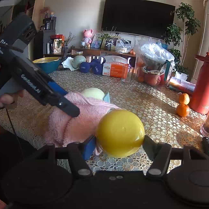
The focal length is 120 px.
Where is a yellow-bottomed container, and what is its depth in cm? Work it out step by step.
Pixel: (120, 132)
Opposite edges: (106, 113), (134, 153)
Size in pixels = sqrt((134 - 106)**2 + (153 - 113)**2) = 49 px
Real size ~ 5.3 cm
Depth = focal length * real size / size in pixels = 120 * 5.3 / 49 = 13.0 cm
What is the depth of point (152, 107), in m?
0.41
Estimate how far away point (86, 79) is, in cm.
54.9
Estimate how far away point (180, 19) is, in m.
1.26
